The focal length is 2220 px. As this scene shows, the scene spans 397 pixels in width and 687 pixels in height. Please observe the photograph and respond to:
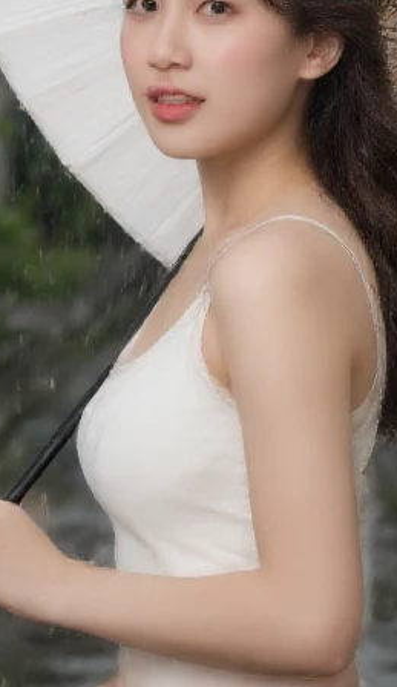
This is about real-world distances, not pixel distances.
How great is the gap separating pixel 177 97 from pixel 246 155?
12 centimetres

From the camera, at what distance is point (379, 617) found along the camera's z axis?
357 inches

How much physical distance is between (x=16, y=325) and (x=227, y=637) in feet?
65.7

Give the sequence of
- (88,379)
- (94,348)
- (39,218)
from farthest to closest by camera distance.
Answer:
(39,218) → (94,348) → (88,379)

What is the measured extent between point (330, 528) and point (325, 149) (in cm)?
50

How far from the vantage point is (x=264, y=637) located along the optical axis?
2163 mm

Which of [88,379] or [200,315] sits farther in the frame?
[88,379]

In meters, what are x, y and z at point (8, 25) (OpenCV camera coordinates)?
(-0.25, -0.41, 2.88)

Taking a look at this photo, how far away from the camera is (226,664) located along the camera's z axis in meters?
2.21

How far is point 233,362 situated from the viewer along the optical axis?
216 cm

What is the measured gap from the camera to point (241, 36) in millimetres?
2332

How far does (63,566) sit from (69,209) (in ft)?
100.0

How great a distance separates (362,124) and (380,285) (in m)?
0.18

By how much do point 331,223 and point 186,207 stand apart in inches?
26.2

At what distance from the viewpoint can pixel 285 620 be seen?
7.06 ft

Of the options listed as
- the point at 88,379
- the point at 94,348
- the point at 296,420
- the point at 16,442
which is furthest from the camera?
the point at 94,348

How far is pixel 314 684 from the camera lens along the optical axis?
227cm

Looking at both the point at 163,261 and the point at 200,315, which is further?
the point at 163,261

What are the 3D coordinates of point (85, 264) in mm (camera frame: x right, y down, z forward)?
(-1548, -1077, 30348)

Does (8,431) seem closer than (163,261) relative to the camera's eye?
No

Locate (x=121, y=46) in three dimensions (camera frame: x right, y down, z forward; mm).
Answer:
(-84, -324, 2427)

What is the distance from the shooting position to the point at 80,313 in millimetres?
24422

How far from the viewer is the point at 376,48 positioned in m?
2.45
